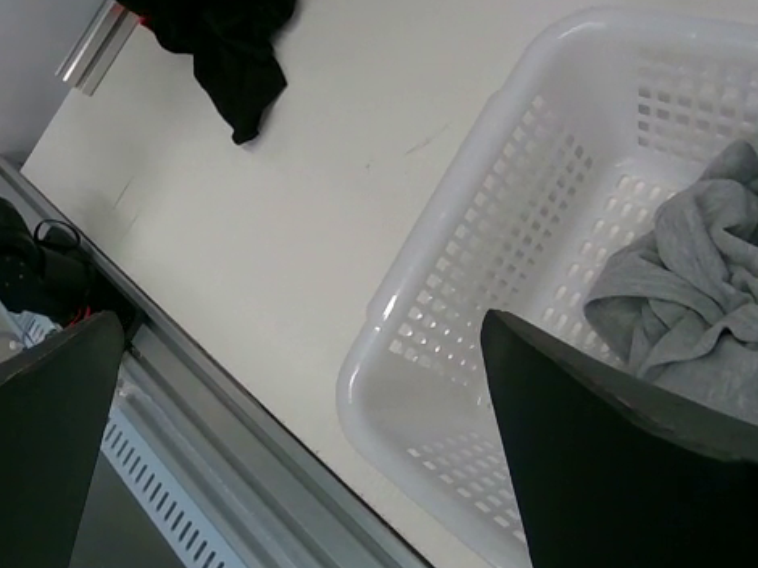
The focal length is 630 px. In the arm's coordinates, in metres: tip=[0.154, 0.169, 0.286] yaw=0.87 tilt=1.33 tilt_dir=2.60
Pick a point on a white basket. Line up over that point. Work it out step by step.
White basket: pixel (433, 325)
Where the gripper would land: (552, 441)
Error right in the picture ~ -0.042 m
Error up in the picture ~ 0.059 m
Picture right, in the arm's axes = (cos(yaw), sin(yaw)) = (cos(0.87), sin(0.87)) = (0.645, 0.764)
Picture up, in the arm's axes = (-sin(yaw), cos(yaw)) = (-0.764, 0.645)
Move = error right * picture right + error up * picture up = -0.042 * (0.645, 0.764) + 0.059 * (-0.764, 0.645) = (-0.072, 0.006) m
Target = tip + move = (0.154, 0.169) + (-0.072, 0.006) = (0.082, 0.175) m
Length of the move = sqrt((-0.072)**2 + 0.006**2) = 0.072 m
Lined up to begin with (within 0.02 m)? 0.072 >= 0.02, so no
